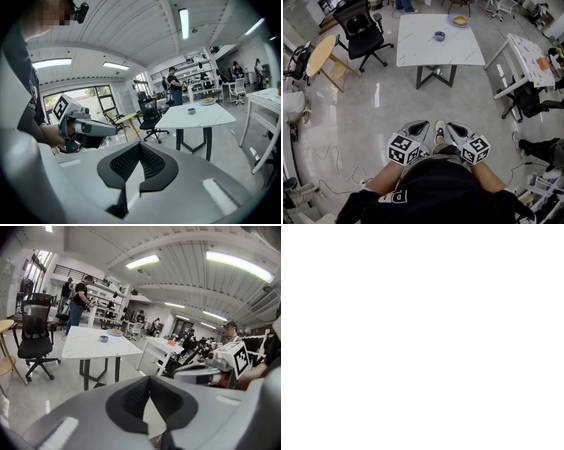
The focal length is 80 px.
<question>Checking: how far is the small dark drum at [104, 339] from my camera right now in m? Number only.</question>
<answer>0.71</answer>
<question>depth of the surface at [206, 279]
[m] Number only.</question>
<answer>1.41</answer>
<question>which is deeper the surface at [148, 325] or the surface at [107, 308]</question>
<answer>surface at [148, 325]</answer>
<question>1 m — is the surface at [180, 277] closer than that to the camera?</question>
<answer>nope</answer>
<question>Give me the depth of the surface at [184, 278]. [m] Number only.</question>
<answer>1.86</answer>
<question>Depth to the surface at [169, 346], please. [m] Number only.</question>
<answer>1.30</answer>
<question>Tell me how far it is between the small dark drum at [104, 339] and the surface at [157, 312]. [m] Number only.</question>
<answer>5.23</answer>
